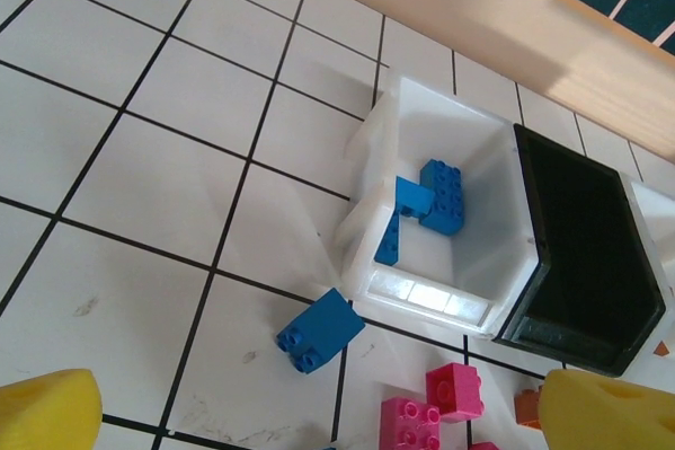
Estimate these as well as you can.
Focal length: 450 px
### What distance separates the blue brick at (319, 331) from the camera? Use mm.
265 mm.

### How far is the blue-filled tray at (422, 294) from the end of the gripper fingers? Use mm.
216 mm.

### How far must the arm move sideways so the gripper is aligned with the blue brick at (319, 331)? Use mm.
Right: 2 mm.

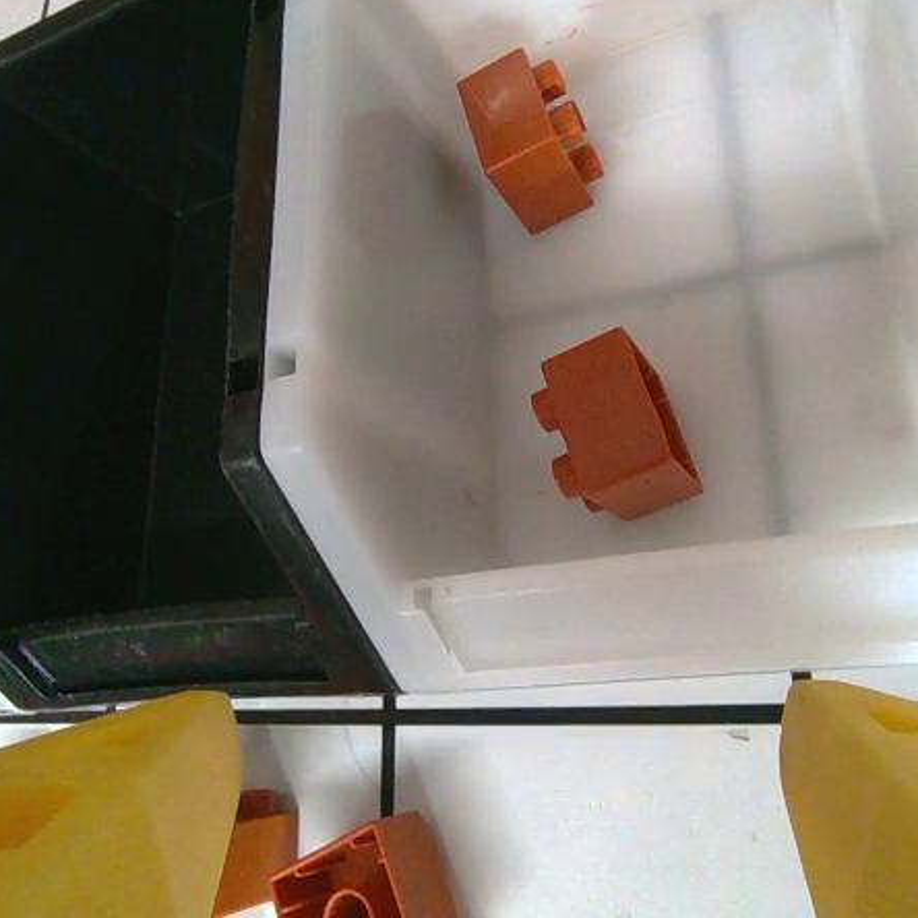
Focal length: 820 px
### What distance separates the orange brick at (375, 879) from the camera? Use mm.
175 mm.

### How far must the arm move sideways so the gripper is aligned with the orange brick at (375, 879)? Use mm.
Left: 26 mm.

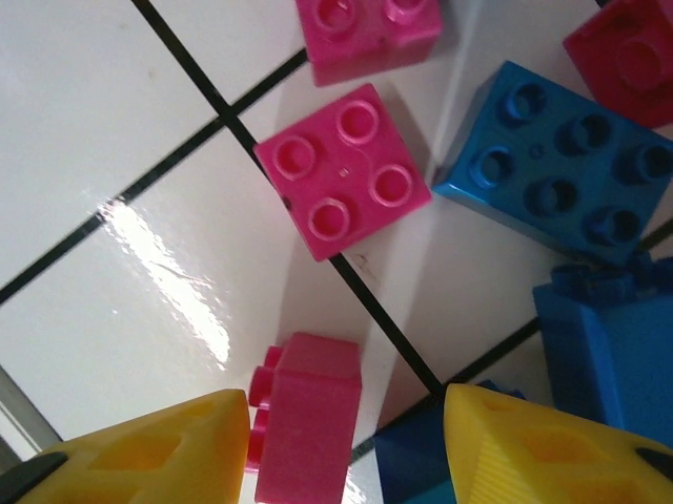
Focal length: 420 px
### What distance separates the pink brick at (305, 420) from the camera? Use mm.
89 mm.

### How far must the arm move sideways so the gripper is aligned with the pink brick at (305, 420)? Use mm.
Left: 9 mm.

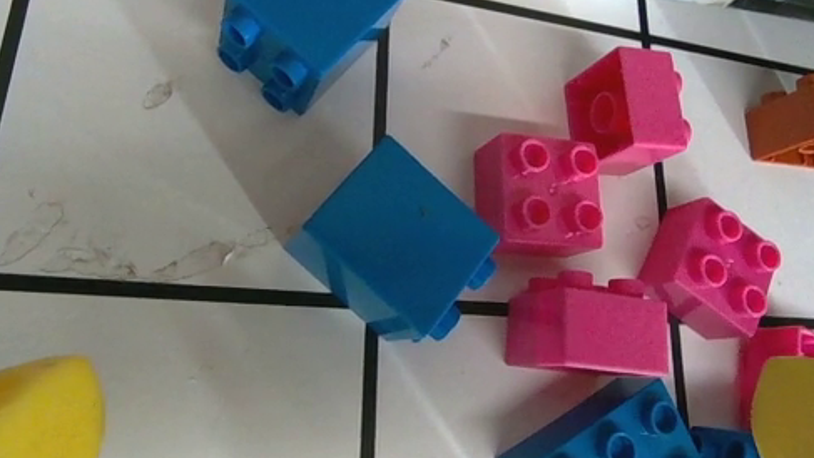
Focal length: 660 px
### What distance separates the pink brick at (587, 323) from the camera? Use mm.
165 mm.

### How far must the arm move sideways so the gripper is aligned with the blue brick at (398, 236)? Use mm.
Left: 6 mm.

